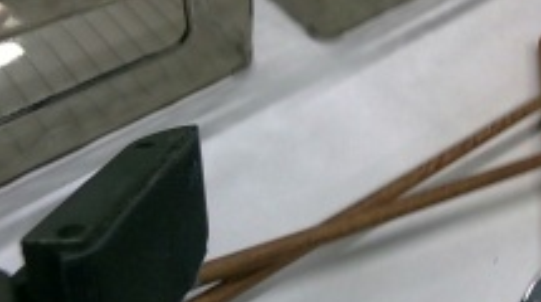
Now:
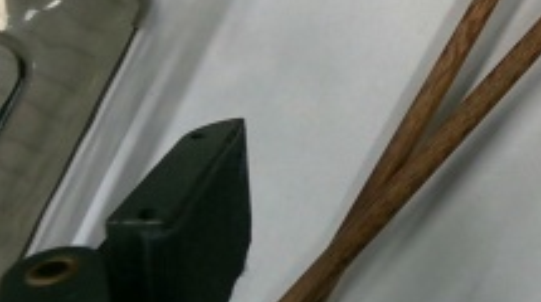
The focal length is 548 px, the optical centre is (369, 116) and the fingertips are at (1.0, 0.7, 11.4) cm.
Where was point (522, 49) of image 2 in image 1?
[466, 180]
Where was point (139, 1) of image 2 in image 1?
[242, 61]
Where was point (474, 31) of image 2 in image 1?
[441, 164]
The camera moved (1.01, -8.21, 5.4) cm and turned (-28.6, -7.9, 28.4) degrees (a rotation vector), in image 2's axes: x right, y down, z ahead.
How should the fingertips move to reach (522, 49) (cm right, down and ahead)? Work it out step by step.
Match in image 1: (466, 180)
Lens distortion: small
With the camera's turn undone = (466, 180) rotated by (28.6, 7.9, -28.4) degrees = (506, -181)
Shift in y = -181 - 49 = -230 px
Pixels from centre = -181 - 116 = -297 px
Depth = (focal length × move down - pixels from centre × move ahead) / shift = (548 × (-8.21) - (-297) × 5.4) / (-230) = (-4499.08 - (-1603.8)) / (-230) = -2895.28 / (-230) = 12.6 cm
Right of the camera = (x - centre x) × depth / focal length = (522 - 369) × 12.6 / 548 = 3.5 cm
Down from the camera = (y - centre y) × depth / focal length = (49 - 116) × 12.6 / 548 = -1.5 cm
From the fingertips = (right, down, depth) - fingertips = (3.5, -1.5, 12.6) - (1.0, 0.7, 11.4) = (2.5, -2.2, 1.2) cm
Between the fingers? no
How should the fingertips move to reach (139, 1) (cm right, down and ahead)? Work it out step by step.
Match in image 1: (242, 61)
Lens distortion: small
With the camera's turn undone = (242, 61) rotated by (28.6, 7.9, -28.4) degrees = (218, -174)
Shift in y = -174 - 1 = -175 px
Pixels from centre = -174 - 116 = -290 px
Depth = (focal length × move down - pixels from centre × move ahead) / shift = (548 × (-8.21) - (-290) × 5.4) / (-175) = (-4499.08 - (-1566)) / (-175) = -2933.08 / (-175) = 16.8 cm
Right of the camera = (x - centre x) × depth / focal length = (139 - 369) × 16.8 / 548 = -7.1 cm
Down from the camera = (y - centre y) × depth / focal length = (1 - 116) × 16.8 / 548 = -3.5 cm
From the fingertips = (right, down, depth) - fingertips = (-7.1, -3.5, 16.8) - (1.0, 0.7, 11.4) = (-8.1, -4.2, 5.4) cm
Between the fingers? no
